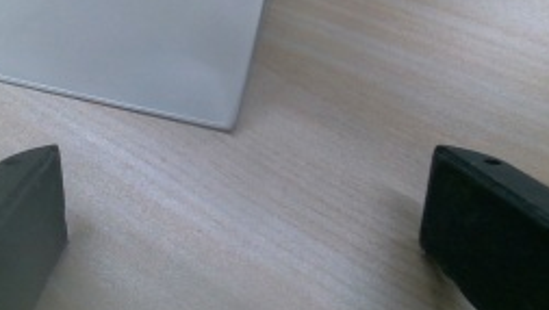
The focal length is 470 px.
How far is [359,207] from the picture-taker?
11.3 cm

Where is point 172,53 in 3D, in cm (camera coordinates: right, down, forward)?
(-2.8, -2.8, 12.7)

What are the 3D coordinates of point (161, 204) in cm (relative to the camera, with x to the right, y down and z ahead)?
(-2.6, 1.2, 10.6)

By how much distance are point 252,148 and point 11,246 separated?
0.064 m

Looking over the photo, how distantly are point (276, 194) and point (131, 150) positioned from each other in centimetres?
3.6

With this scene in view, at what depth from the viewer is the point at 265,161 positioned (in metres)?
0.115

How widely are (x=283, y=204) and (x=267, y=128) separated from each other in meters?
0.020

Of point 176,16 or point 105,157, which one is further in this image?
point 176,16

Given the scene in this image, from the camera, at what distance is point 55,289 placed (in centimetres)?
9.4

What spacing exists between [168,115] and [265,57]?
0.032 metres

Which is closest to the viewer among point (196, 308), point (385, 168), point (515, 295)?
point (515, 295)

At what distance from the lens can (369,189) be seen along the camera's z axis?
0.115 metres

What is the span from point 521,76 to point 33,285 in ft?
0.426

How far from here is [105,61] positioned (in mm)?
123

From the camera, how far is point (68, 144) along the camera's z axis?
0.361 ft

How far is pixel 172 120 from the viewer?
0.383ft

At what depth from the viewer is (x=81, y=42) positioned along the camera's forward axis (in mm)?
125

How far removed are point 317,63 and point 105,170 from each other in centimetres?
6.3

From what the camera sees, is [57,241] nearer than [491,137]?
Yes

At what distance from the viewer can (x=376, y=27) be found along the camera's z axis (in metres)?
0.139

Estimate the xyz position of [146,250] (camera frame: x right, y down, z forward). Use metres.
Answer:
(-0.028, 0.021, 0.101)

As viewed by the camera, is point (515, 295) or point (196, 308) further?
point (196, 308)

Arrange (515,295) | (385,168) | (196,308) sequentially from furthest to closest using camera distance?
1. (385,168)
2. (196,308)
3. (515,295)
